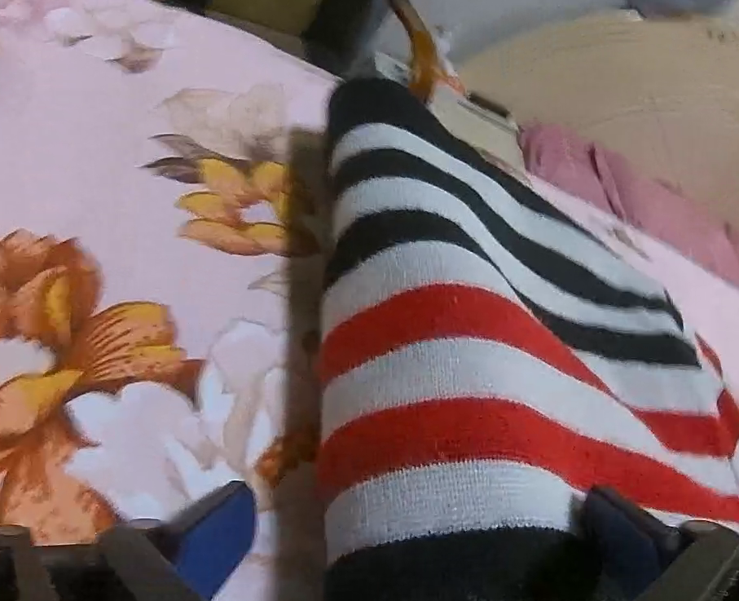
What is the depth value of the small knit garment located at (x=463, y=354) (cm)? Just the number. 15.1
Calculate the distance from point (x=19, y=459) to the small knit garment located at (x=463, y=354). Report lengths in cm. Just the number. 11.3
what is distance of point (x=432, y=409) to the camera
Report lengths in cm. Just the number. 14.2
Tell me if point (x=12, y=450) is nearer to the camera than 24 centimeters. yes
